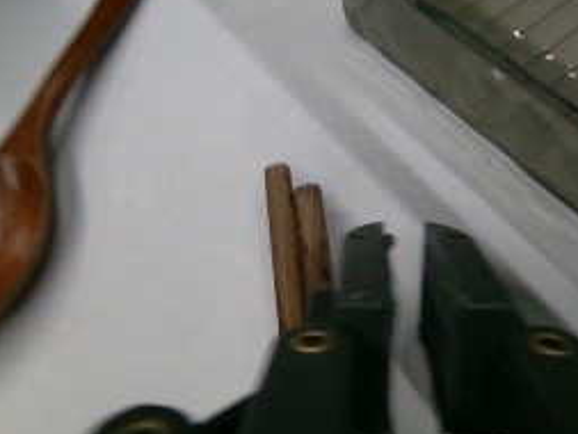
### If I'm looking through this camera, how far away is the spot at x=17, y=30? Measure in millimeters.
The camera is 210 mm from the spot at x=17, y=30.

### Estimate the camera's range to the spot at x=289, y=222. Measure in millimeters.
Estimated at 106 mm.

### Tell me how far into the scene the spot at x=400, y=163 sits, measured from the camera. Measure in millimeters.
The spot at x=400, y=163 sits about 137 mm away.

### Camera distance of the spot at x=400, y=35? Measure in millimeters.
Maybe 136 mm.

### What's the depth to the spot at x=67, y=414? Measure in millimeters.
Maybe 128 mm.

